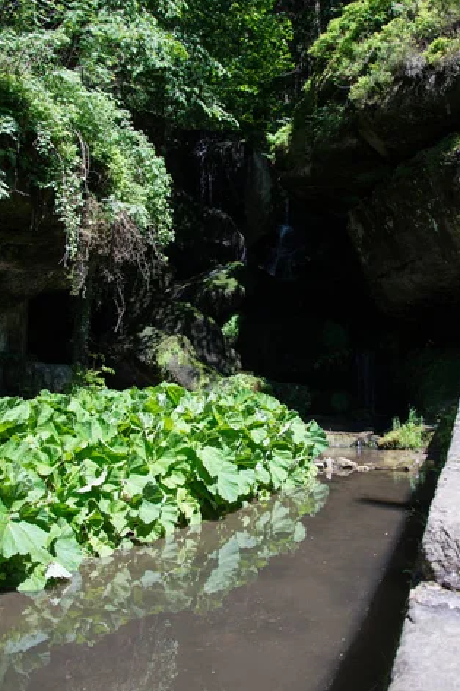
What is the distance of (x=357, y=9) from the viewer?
569 inches

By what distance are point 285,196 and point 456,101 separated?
25.3 ft

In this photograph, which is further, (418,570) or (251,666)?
(251,666)

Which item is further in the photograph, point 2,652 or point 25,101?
point 25,101

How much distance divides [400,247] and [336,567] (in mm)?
9457

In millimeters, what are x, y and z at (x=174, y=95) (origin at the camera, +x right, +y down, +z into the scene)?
(-1221, -5499, 15634)

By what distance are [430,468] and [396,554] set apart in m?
3.65

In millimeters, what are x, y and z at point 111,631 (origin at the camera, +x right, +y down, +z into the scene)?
(-830, 2010, 5114)

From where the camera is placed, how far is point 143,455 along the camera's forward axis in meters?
7.08

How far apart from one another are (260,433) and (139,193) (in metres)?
5.00

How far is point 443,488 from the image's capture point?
4.46 metres

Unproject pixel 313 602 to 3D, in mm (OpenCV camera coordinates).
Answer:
(650, 2000, 5622)

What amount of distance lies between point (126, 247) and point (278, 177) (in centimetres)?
886

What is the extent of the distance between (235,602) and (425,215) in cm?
979

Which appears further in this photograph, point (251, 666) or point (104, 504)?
point (104, 504)

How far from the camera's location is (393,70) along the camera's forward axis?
1278 centimetres

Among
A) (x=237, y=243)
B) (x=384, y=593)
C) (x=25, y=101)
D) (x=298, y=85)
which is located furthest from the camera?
(x=298, y=85)

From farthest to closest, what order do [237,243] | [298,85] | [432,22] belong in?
1. [298,85]
2. [237,243]
3. [432,22]

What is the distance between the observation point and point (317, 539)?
731 cm

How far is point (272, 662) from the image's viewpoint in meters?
4.62

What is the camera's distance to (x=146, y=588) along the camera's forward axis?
19.5 feet

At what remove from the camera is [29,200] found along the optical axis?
1072 cm

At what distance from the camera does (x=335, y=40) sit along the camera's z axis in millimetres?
15076
